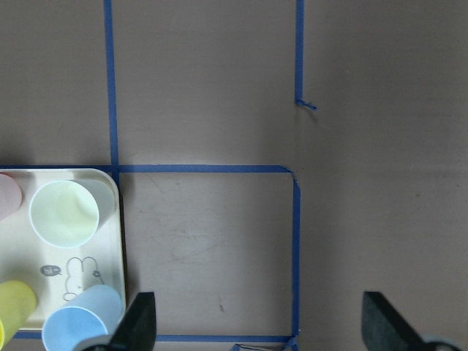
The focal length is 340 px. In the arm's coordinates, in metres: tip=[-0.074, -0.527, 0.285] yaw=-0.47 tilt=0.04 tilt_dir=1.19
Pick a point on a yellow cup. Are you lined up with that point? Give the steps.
Yellow cup: at (18, 303)
Where the gripper would land: (247, 203)
Error right in the image ≈ -0.295 m
Error up in the image ≈ -0.116 m
Image right, in the arm's axes = (cos(yaw), sin(yaw)) = (cos(-0.47), sin(-0.47)) = (0.892, -0.453)
Image up, in the arm's axes = (-sin(yaw), cos(yaw)) = (0.453, 0.892)
Move = error right × image right + error up × image up = -0.295 × (0.892, -0.453) + (-0.116) × (0.453, 0.892) = (-0.316, 0.030) m
Target = tip + move = (-0.074, -0.527) + (-0.316, 0.030) = (-0.390, -0.497) m
Distance to move = √((-0.316)² + 0.030²) = 0.317 m
Lined up (within 0.02 m)? 0.317 ≥ 0.02, so no
